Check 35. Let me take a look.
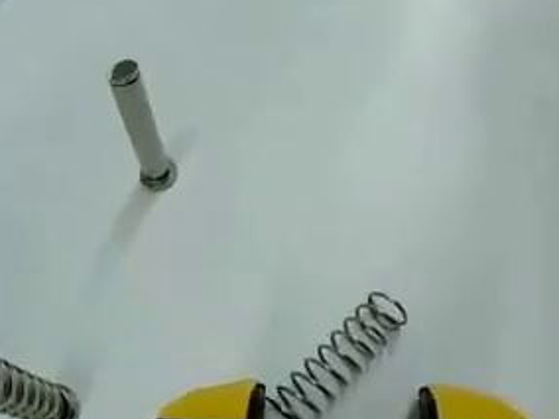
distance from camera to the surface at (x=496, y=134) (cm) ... 19
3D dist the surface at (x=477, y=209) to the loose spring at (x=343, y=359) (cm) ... 9
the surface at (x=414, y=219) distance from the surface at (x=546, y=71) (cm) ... 16
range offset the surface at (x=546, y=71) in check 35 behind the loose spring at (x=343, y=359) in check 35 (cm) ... 9
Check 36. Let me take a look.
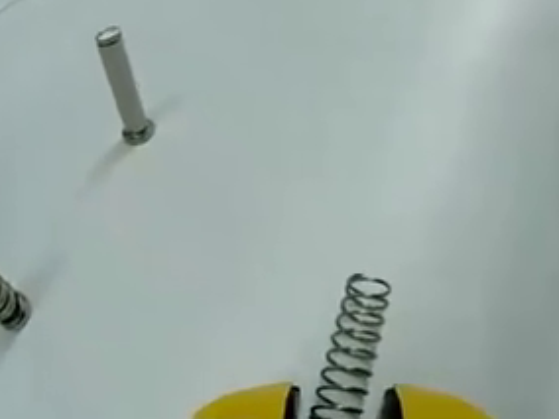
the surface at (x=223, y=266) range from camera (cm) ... 15
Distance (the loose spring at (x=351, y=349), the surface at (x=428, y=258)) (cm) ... 5
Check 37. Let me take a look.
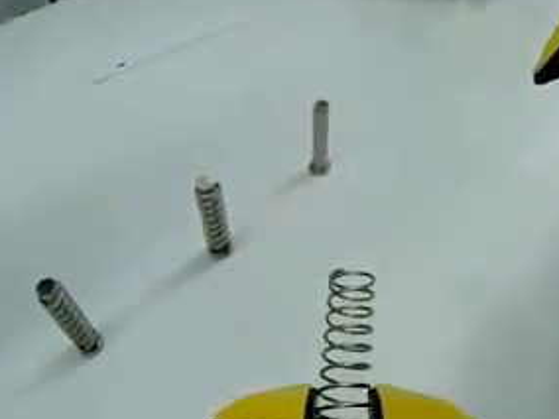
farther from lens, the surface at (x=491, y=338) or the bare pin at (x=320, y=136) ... bare pin at (x=320, y=136)
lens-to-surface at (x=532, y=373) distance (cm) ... 19
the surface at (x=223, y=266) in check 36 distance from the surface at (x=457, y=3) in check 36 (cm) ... 28
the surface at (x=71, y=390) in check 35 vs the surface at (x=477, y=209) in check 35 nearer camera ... surface at (x=71, y=390) in check 35
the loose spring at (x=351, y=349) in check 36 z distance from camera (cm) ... 13
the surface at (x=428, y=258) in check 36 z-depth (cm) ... 15
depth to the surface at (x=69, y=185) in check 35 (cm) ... 18
